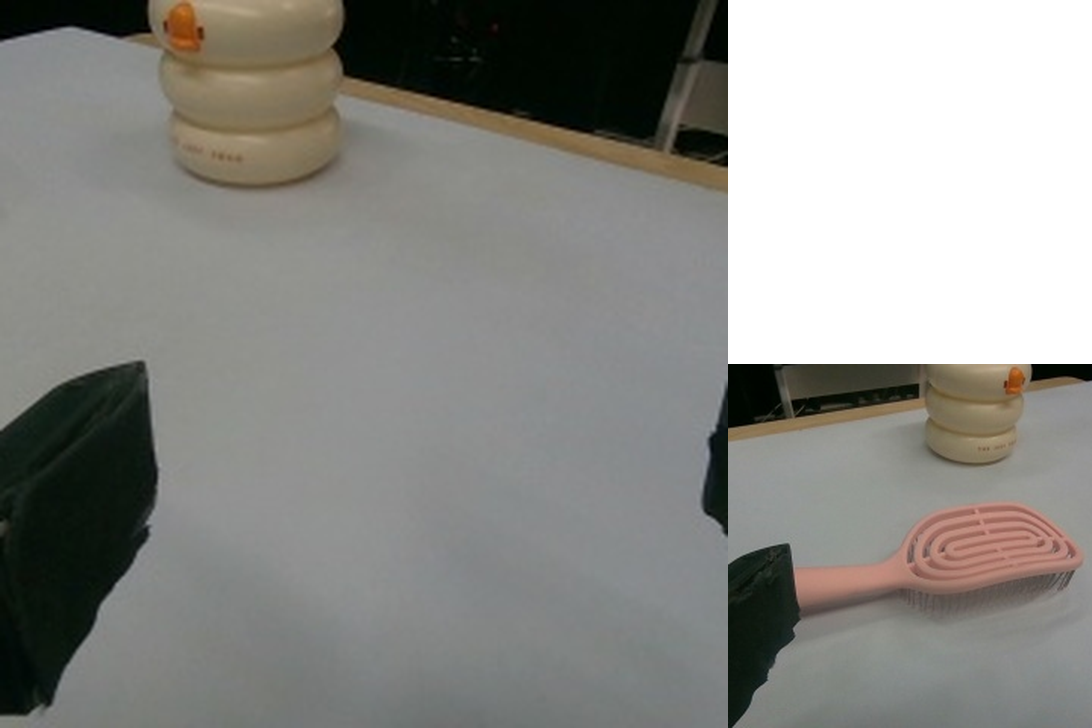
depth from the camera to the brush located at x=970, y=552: 19.8 cm
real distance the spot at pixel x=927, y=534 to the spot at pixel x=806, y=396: 169.6 cm
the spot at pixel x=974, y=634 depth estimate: 19.4 cm
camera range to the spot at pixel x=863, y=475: 33.1 cm
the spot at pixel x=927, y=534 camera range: 21.3 cm
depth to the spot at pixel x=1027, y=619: 20.1 cm
